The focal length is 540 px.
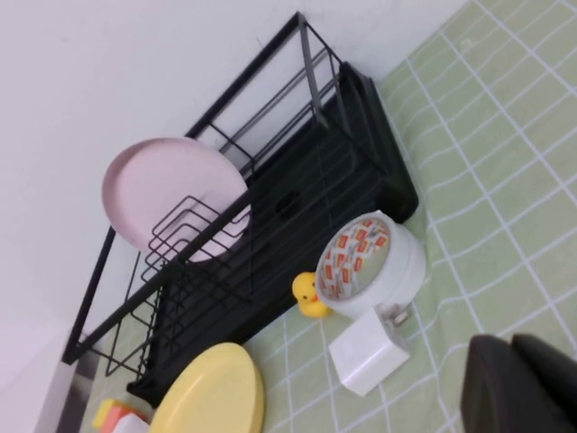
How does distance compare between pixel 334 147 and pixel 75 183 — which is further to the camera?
pixel 75 183

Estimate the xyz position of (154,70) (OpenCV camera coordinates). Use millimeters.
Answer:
(-151, -183, 650)

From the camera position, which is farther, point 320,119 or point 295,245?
point 295,245

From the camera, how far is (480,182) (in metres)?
0.416

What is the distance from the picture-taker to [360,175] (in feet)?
1.611

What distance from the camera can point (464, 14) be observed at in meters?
0.554

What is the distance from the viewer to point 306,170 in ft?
1.981

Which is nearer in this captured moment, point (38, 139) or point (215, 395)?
point (215, 395)

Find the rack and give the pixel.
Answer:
[297,207]

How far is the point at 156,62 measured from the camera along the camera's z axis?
0.642 metres

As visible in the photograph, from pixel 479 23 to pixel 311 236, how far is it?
26.1 centimetres

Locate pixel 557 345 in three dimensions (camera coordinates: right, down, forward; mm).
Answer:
(155, 68, 307)

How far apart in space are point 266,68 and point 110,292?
461 mm

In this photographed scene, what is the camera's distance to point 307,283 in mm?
474

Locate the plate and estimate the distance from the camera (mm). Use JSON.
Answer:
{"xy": [209, 397], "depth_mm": 554}

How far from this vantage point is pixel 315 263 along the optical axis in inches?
19.26

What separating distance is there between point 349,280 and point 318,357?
6.9cm

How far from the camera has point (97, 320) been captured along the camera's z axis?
90.6cm

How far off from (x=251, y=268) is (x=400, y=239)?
211 mm
